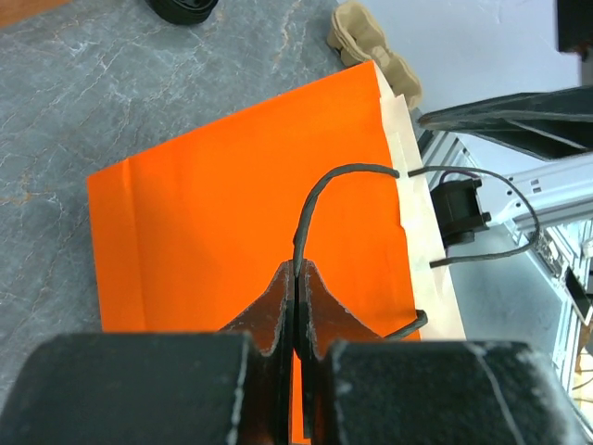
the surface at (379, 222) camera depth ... 19.7 centimetres
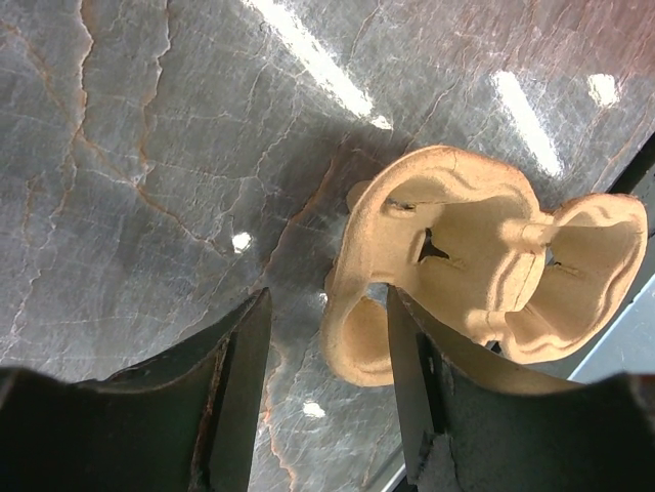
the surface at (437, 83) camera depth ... 18.2 centimetres
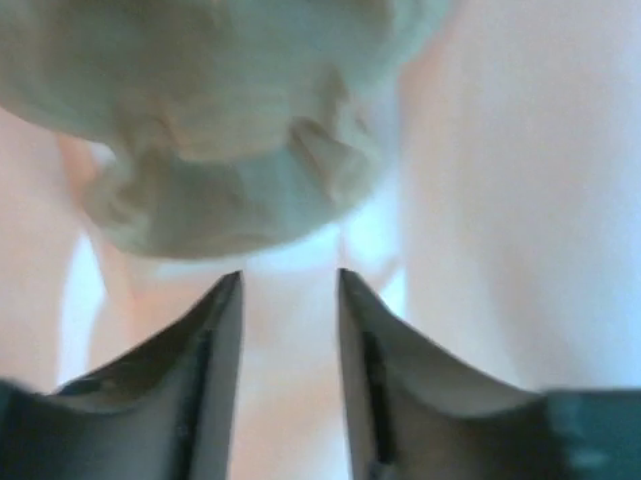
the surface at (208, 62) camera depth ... 17.7 centimetres
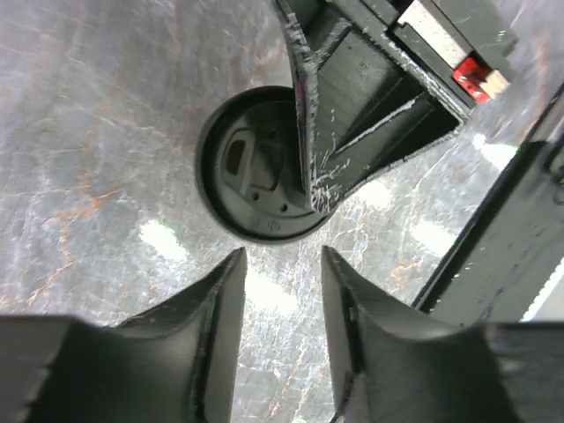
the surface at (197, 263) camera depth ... 28.5 centimetres
